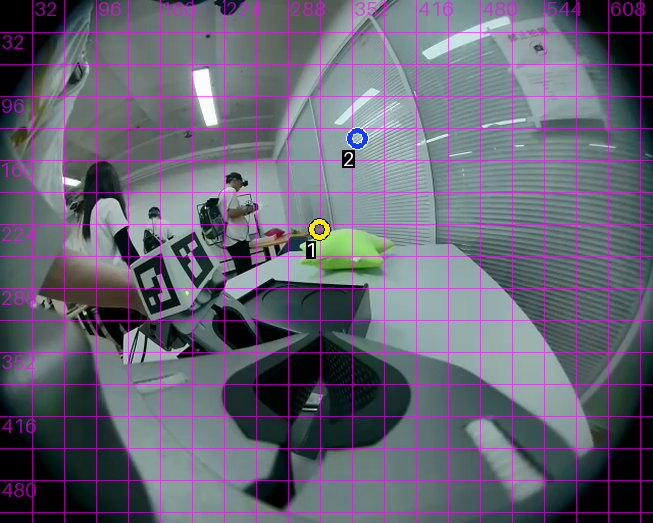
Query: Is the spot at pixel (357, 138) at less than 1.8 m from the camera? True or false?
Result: true
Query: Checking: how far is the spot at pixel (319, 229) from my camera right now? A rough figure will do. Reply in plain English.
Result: 1.9 m from the camera.
